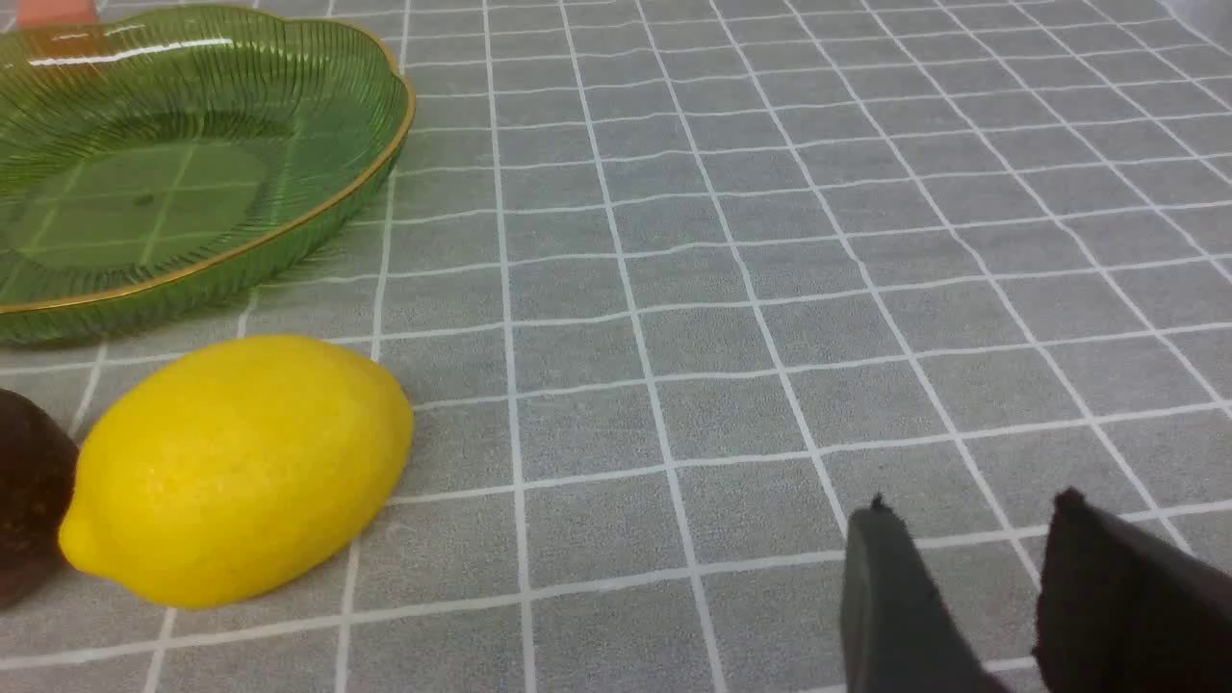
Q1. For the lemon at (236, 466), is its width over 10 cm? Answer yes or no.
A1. no

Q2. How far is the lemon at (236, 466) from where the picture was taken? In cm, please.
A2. It's roughly 21.3 cm from the lens.

